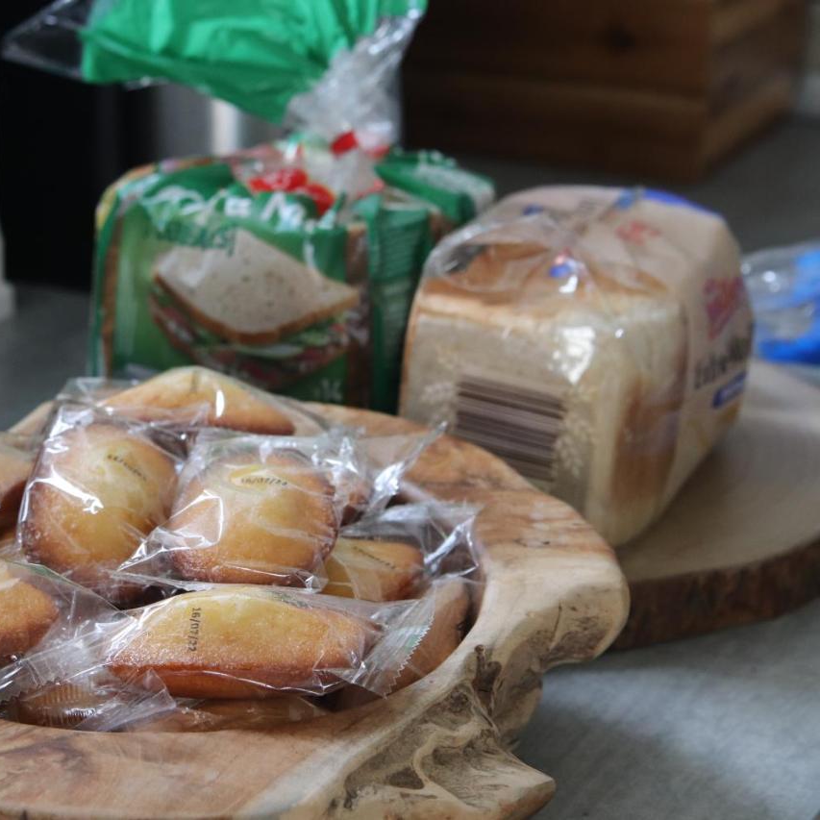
[request] width of the green bread packaging at <256, 245>, in centimetres?
[reply] approximately 9.7 cm
